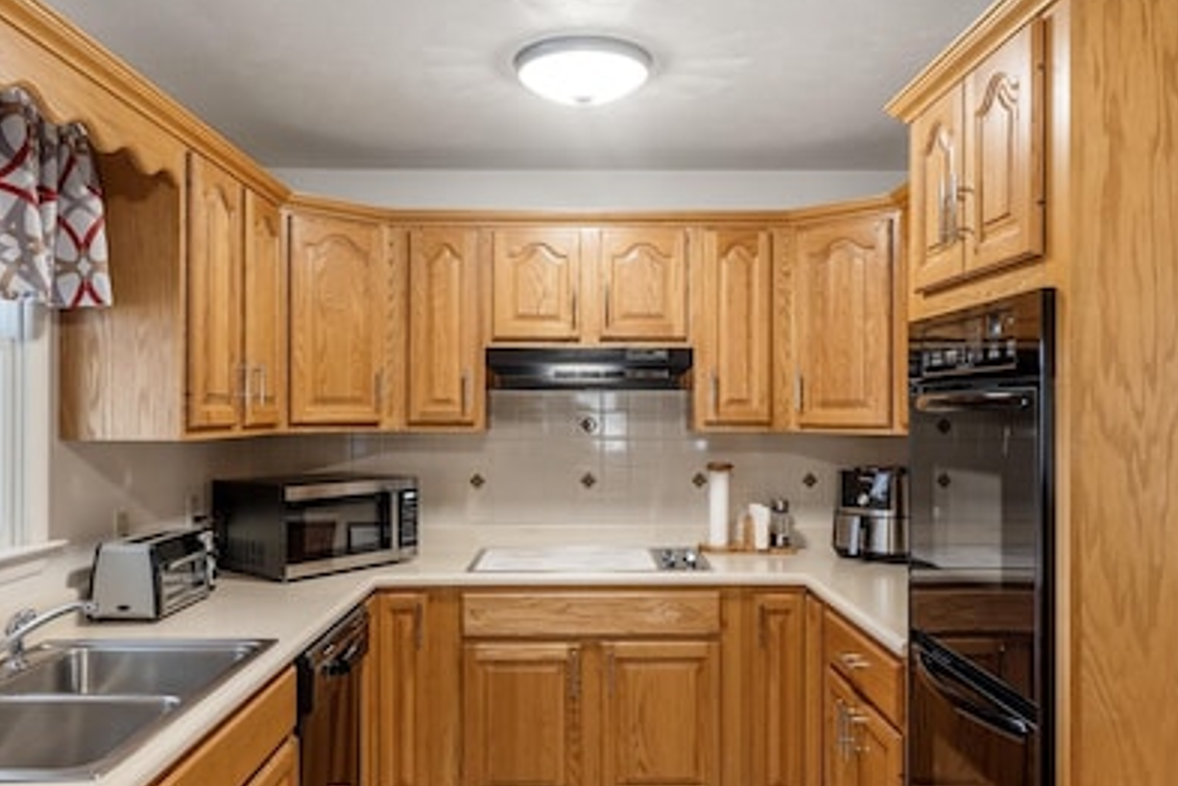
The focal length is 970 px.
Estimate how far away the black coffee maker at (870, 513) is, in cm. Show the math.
Edges: (870, 465), (870, 560)
Real size ≈ 33.9 cm
Size in the image = 560 - 465 = 95 px
Depth = focal length × real size / size in the image = 970 × 33.9 / 95 = 346.1 cm
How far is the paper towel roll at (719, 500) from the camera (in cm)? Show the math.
Edges: (718, 462), (718, 549)
Real size ≈ 33.4 cm
Size in the image = 549 - 462 = 87 px
Depth = focal length × real size / size in the image = 970 × 33.4 / 87 = 372.4 cm
